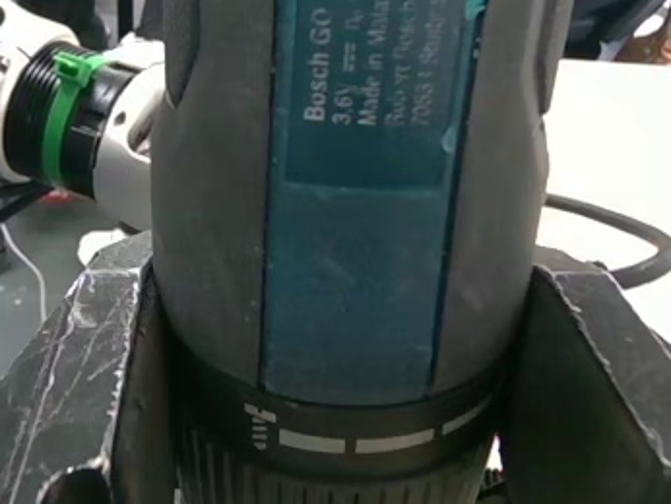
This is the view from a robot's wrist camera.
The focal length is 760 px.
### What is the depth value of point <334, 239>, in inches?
2.5 in

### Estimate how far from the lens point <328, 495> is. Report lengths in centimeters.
7.8 cm

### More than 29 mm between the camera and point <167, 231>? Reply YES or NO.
YES

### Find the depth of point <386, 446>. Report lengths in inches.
3.0 in

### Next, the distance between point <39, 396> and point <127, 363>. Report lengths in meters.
0.007 m

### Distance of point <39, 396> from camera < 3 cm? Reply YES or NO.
NO

